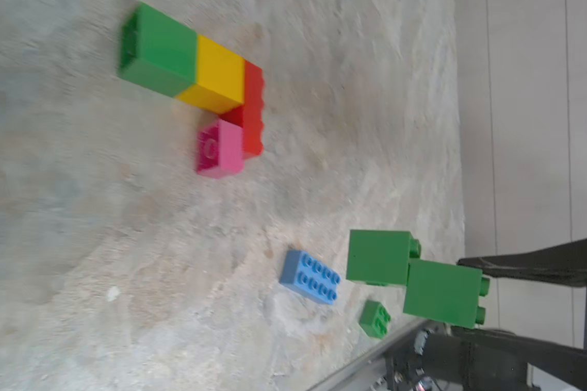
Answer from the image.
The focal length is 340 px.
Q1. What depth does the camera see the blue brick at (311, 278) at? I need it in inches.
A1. The depth of the blue brick at (311, 278) is 12.5 in.

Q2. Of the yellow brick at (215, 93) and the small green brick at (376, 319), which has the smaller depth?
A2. Looking at the yellow brick at (215, 93) and the small green brick at (376, 319), what sits nearer the lens is the yellow brick.

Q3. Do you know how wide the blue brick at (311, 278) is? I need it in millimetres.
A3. Measured across, the blue brick at (311, 278) comes to 33 mm.

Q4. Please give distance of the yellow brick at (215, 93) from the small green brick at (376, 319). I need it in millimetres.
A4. Going straight from the yellow brick at (215, 93) to the small green brick at (376, 319) covers 290 mm.

